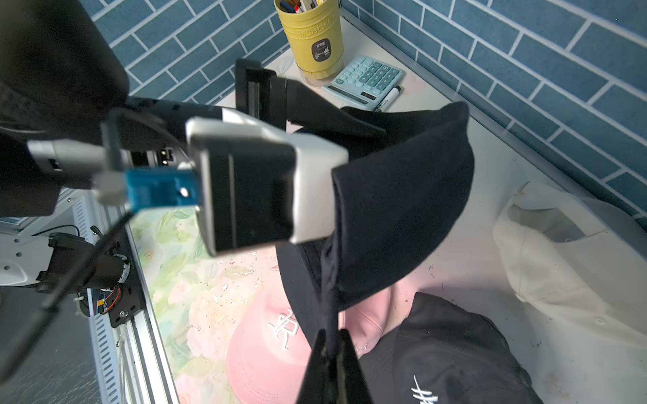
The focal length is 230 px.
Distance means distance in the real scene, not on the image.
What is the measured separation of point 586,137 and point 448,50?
10.21 inches

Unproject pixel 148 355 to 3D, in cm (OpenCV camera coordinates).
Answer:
(-33.6, 25.5, 42.5)

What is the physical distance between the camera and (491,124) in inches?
17.12

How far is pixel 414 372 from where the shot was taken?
0.287 m

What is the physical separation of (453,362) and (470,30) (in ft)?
1.544

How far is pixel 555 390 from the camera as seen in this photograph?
300mm

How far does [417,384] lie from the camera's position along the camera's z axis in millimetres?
283

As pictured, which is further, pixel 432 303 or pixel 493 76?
pixel 493 76

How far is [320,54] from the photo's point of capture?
45.5 cm

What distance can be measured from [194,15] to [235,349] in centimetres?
64.7

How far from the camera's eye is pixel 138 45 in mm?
483

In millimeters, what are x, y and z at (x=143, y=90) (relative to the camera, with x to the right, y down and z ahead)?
(-438, -265, 541)

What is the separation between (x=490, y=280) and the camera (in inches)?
13.82

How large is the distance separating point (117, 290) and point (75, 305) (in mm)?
122

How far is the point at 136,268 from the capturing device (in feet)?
1.614

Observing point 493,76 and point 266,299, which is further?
point 493,76

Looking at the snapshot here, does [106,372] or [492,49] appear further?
[106,372]

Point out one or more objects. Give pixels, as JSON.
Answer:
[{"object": "black cap", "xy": [411, 182]}]
